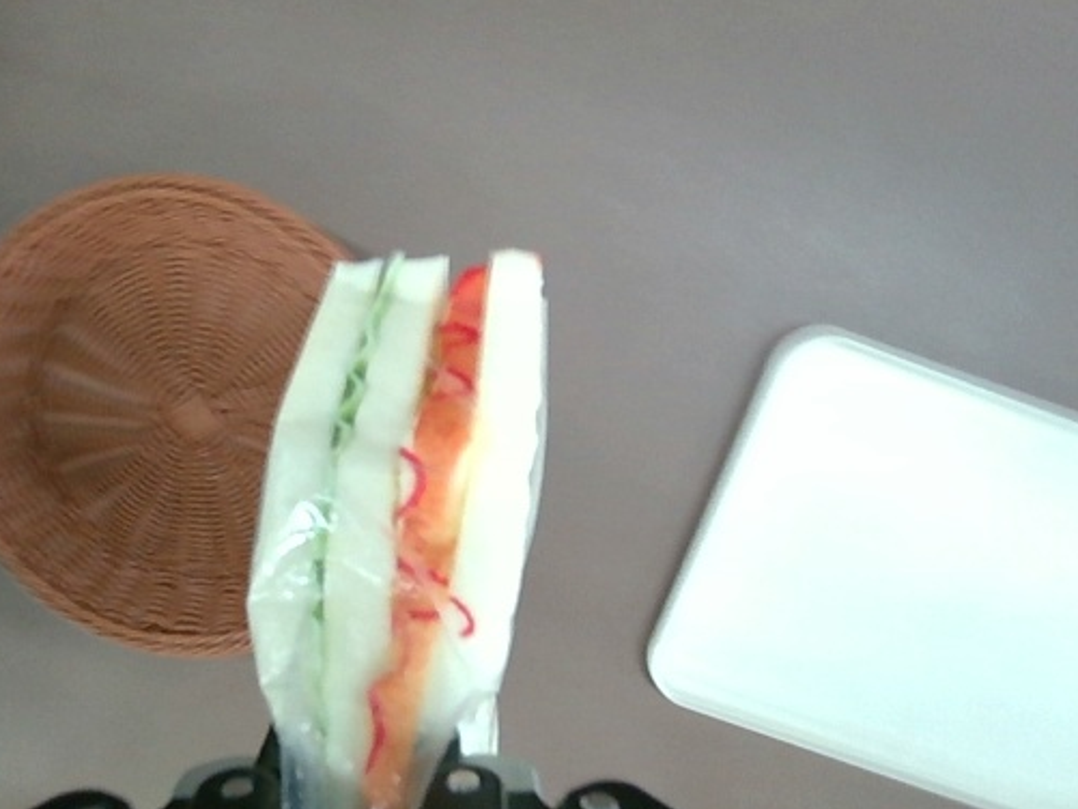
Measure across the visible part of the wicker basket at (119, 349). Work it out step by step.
Real span ≈ 27.9 cm
Edges: (68, 615), (171, 178)
Span in pixels = √((171 - 68)² + (615 - 178)²) = 449 px
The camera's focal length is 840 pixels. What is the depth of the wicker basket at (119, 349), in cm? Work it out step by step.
Distance from the camera = focal length · real span / span in pixels = 840 · 27.9 / 449 = 52.2 cm
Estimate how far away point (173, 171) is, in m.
0.515
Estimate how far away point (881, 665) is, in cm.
55.8
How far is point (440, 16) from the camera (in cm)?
48.8
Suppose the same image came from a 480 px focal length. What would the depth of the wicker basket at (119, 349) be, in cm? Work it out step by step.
Distance from the camera = focal length · real span / span in pixels = 480 · 27.9 / 449 = 29.8 cm
